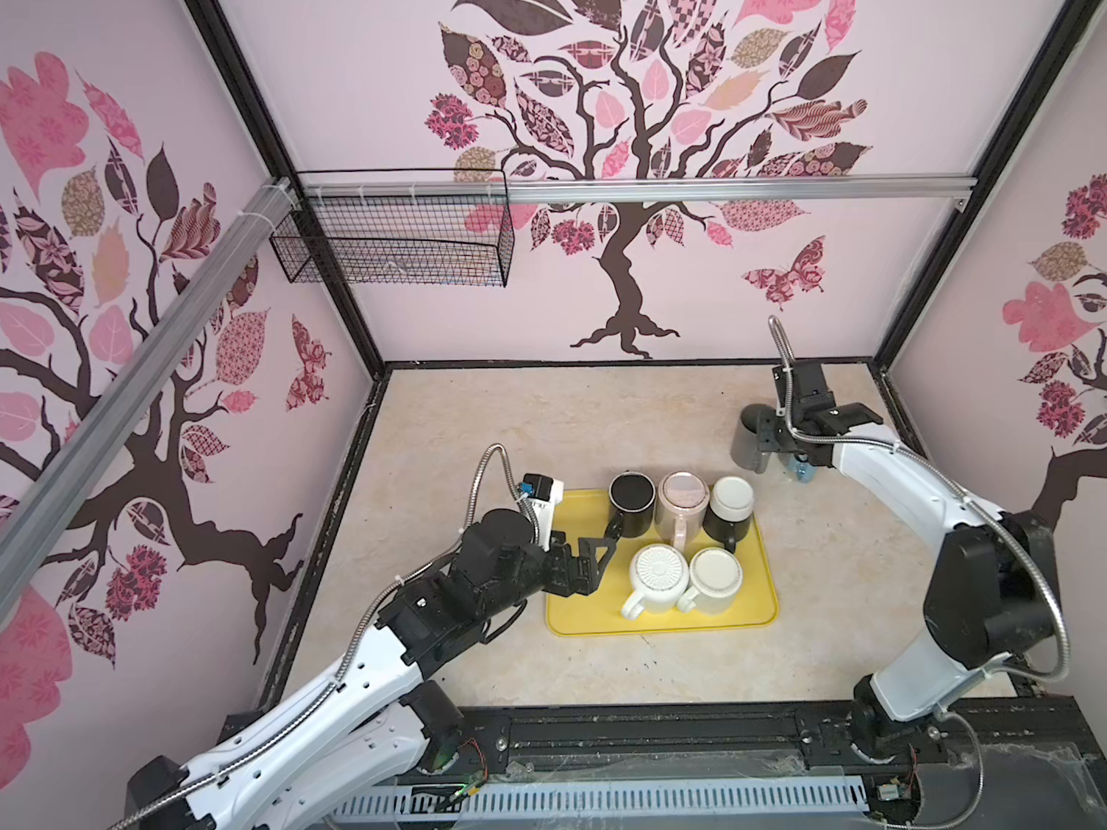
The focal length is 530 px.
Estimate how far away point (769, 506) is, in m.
0.999
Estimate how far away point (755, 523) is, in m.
0.966
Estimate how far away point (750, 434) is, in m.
0.969
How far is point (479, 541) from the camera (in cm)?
53.7
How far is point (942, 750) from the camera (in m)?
0.742
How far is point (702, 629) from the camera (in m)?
0.840
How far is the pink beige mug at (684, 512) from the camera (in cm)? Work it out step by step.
Edge pixels: (684, 470), (684, 553)
Physical span ≈ 13.8 cm
Span in the image = 553 - 470 = 83 px
Depth = focal length × physical span / span in the image = 530 × 13.8 / 83 = 88.1 cm
